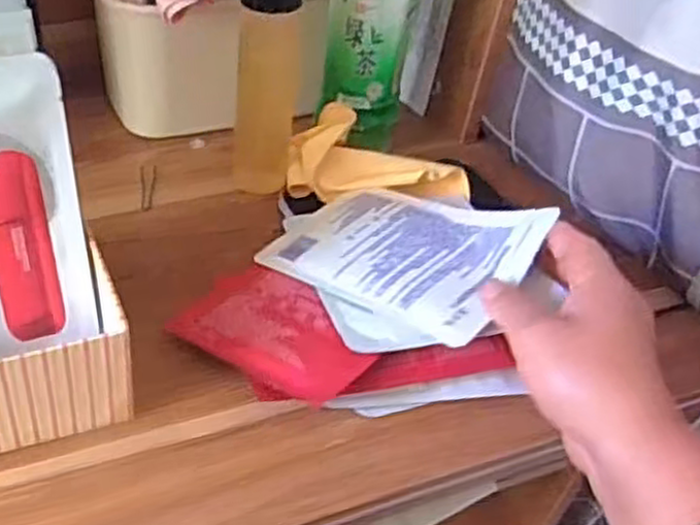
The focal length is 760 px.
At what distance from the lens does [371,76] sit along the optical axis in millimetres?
590

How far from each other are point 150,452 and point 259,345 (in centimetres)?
8.8

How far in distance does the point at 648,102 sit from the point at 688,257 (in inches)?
3.96

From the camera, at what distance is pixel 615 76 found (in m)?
0.53

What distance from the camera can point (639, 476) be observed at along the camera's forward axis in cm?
36.0

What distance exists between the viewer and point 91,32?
64.7 centimetres

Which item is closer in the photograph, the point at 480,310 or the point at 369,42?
the point at 480,310

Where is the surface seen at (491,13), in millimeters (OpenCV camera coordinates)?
(98, -181, 620)

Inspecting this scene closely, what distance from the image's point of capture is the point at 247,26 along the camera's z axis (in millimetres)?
527

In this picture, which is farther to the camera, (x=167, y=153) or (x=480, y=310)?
(x=167, y=153)

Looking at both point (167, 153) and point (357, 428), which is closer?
point (357, 428)

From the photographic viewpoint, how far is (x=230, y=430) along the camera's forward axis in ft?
1.33

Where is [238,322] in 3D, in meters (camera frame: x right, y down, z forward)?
(-0.068, 0.036, 0.449)

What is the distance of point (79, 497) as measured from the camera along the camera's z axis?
1.164 feet

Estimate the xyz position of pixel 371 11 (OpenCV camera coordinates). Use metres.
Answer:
(0.010, -0.171, 0.565)

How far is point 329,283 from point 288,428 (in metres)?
0.10

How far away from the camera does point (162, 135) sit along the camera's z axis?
626 mm

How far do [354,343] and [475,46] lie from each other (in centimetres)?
30.7

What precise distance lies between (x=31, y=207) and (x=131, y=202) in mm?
173

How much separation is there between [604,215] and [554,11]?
142 mm

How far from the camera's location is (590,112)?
550 mm
